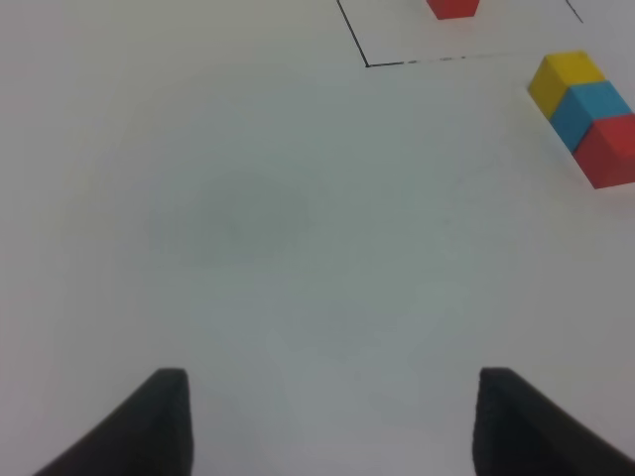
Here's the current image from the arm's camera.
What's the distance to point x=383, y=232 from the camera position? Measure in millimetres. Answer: 422 millimetres
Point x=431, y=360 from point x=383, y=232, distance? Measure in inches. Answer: 3.8 inches
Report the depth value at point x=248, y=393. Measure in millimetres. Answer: 349 millimetres
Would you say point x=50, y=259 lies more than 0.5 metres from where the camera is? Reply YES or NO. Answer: NO
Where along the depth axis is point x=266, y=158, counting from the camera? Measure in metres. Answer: 0.453 metres
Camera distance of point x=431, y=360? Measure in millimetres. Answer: 371 millimetres
